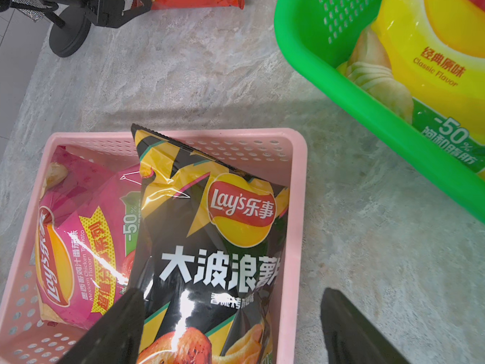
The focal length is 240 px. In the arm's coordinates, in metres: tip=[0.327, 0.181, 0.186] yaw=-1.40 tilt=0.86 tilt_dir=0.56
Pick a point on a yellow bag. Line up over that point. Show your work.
Yellow bag: pixel (480, 24)
Going straight down, the gripper lands at: (285, 274)
Offset right in the image ≈ 0.122 m
Offset up in the image ≈ 0.126 m
Image right, in the arm's axes = (cos(yaw), sin(yaw)) = (cos(-1.40), sin(-1.40)) = (0.170, -0.985)
Image up, in the arm's axes = (-sin(yaw), cos(yaw)) = (0.985, 0.170)
Move = offset right × image right + offset up × image up = 0.122 × (0.170, -0.985) + 0.126 × (0.985, 0.170) = (0.145, -0.099) m
Target = tip + move = (0.327, 0.181) + (0.145, -0.099) = (0.472, 0.082) m
Distance to move = √(0.145² + (-0.099)²) = 0.176 m
Lined up to begin with (within 0.02 m)? 0.176 ≥ 0.02, so no
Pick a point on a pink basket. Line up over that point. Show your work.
Pink basket: pixel (267, 151)
Going straight down, the gripper lands at: (285, 274)
Offset right in the image ≈ -0.018 m
Offset up in the image ≈ 0.098 m
Image right, in the arm's axes = (cos(yaw), sin(yaw)) = (cos(-1.40), sin(-1.40)) = (0.170, -0.985)
Image up, in the arm's axes = (-sin(yaw), cos(yaw)) = (0.985, 0.170)
Move = offset right × image right + offset up × image up = -0.018 × (0.170, -0.985) + 0.098 × (0.985, 0.170) = (0.093, 0.034) m
Target = tip + move = (0.327, 0.181) + (0.093, 0.034) = (0.420, 0.215) m
Distance to move = √(0.093² + 0.034²) = 0.099 m
Lined up to begin with (within 0.02 m)? 0.099 ≥ 0.02, so no
